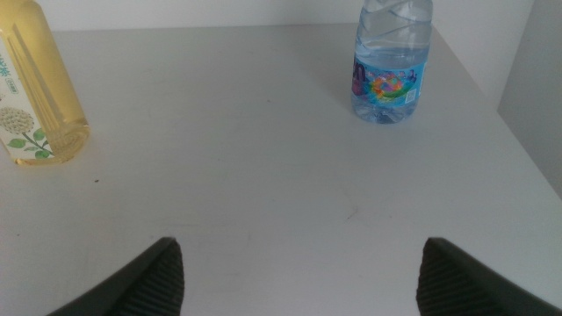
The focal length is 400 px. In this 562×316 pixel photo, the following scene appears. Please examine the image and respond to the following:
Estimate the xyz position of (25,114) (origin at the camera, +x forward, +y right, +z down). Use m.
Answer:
(0.322, -0.206, -0.034)

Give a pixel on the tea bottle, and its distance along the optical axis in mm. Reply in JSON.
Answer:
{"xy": [35, 83], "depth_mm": 319}

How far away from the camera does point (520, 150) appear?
1.167ft

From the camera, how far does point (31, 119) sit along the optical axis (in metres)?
0.326

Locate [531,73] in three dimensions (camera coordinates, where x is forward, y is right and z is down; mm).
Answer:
(572, 360, -120)

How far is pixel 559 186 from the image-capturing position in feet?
1.704

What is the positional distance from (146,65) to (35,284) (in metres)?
0.317

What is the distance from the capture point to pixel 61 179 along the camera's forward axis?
34.5 centimetres

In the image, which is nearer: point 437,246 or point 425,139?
point 437,246

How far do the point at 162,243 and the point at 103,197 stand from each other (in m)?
0.248

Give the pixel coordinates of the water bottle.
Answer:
(391, 56)

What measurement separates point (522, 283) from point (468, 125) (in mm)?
176

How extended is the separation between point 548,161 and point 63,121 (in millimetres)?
586

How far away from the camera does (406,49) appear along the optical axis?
33.8 centimetres

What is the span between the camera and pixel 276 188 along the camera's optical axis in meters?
0.329

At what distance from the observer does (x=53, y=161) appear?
356mm

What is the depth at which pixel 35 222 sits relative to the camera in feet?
1.009

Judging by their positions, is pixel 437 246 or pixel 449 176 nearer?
pixel 437 246

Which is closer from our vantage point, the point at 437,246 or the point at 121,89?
the point at 437,246
